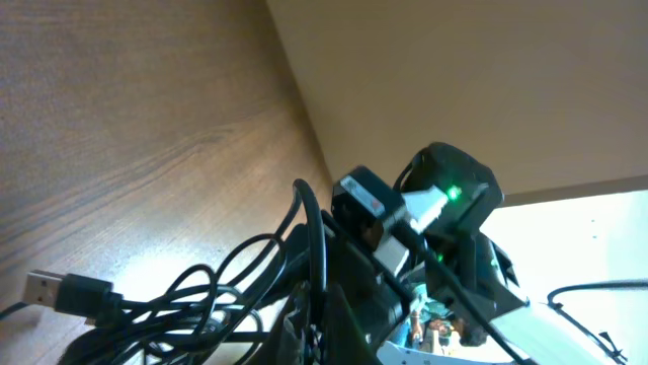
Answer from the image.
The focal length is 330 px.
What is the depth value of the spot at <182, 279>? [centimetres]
36.6
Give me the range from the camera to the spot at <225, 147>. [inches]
20.5
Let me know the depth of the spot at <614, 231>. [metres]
2.879
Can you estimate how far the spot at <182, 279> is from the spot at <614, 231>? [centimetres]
371.6
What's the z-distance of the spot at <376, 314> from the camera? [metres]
0.204
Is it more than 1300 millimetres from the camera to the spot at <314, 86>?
no
